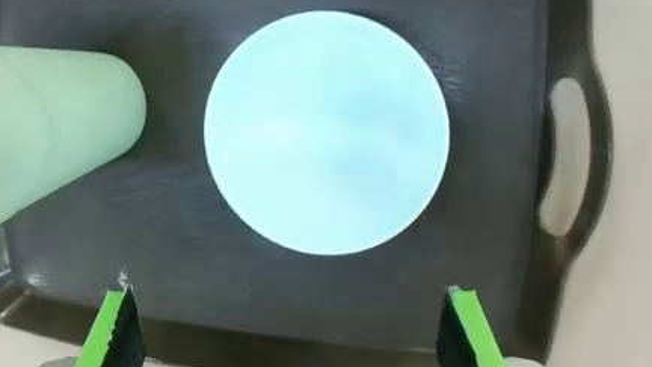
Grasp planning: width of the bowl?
112 millimeters
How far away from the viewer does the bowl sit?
257 millimeters
